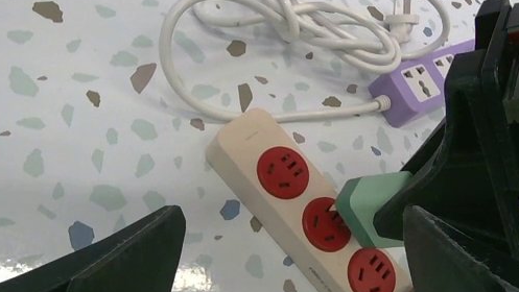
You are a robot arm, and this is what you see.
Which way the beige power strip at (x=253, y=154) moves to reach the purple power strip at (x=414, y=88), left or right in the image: right.
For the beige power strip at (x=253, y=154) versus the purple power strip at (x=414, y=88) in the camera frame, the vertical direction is down.
